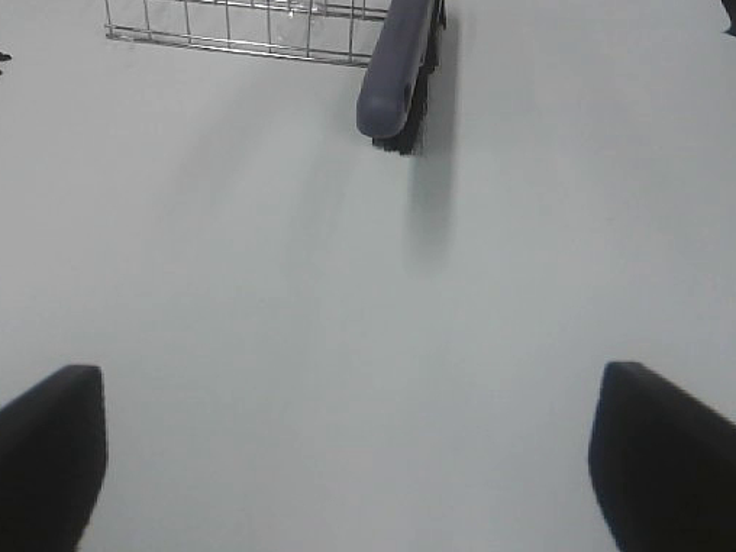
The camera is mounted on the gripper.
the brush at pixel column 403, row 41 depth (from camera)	43.9 cm
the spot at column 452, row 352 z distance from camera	44.3 cm
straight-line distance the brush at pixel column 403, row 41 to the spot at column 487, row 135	17.2 cm
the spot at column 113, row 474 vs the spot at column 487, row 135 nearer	the spot at column 113, row 474
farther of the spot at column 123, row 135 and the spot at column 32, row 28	the spot at column 32, row 28
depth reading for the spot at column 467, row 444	40.3 cm
